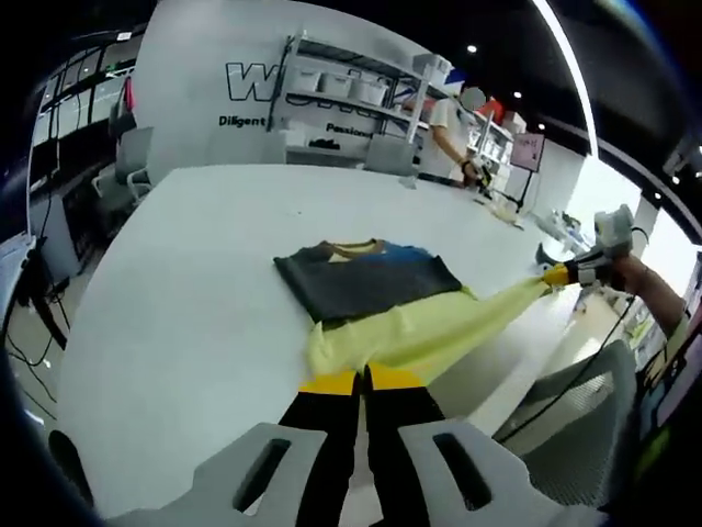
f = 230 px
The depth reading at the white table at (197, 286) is 29.1 cm.
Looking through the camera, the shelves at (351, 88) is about 186.1 cm away.
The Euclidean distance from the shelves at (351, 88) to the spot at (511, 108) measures 396.7 cm.
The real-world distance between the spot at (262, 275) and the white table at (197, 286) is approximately 10.8 cm.
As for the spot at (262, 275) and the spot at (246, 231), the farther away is the spot at (246, 231).
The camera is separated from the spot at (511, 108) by 329.0 cm.
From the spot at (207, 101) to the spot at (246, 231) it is 239.0 cm.
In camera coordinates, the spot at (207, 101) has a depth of 161.0 cm.
